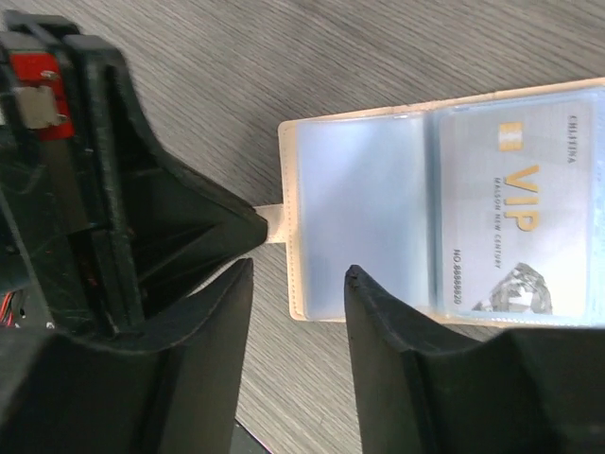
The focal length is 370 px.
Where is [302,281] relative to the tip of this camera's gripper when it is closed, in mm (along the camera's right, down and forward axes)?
(2, 12, 54)

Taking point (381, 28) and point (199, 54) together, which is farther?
point (199, 54)

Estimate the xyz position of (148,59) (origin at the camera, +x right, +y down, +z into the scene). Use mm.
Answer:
(-96, -104, 227)

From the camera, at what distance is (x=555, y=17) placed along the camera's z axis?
14.8 centimetres

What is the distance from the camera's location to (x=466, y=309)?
0.545 feet

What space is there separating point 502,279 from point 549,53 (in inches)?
3.76

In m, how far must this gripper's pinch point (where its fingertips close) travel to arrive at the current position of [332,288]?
0.048

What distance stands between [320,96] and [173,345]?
6.09 inches

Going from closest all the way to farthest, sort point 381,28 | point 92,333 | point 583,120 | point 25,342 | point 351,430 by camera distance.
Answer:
point 25,342 < point 92,333 < point 583,120 < point 381,28 < point 351,430

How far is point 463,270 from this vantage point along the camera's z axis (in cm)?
16.4

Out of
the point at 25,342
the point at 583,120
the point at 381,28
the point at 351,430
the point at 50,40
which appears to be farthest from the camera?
the point at 351,430

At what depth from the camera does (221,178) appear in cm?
21.8

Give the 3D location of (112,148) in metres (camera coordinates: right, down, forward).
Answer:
(-0.052, -0.021, 0.100)

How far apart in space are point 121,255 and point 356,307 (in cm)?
7.8

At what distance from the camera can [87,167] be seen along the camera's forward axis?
10.0 cm

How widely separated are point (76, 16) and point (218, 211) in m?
0.198

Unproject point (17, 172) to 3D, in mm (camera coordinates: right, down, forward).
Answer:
(-68, -13, 87)

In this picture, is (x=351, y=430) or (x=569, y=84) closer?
(x=569, y=84)

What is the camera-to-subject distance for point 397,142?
0.168 metres

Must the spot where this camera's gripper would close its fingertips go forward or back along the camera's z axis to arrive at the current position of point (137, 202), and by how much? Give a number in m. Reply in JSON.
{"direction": "back", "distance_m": 0.020}

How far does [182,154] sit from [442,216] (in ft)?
0.508

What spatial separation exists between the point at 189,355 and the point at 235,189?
0.498ft

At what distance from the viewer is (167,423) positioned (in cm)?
6.5

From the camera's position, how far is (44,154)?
0.294 ft

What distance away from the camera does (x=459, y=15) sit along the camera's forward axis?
161mm

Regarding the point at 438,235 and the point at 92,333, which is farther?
the point at 438,235

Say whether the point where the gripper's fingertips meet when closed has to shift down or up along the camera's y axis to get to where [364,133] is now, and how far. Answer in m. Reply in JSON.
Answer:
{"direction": "up", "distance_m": 0.062}
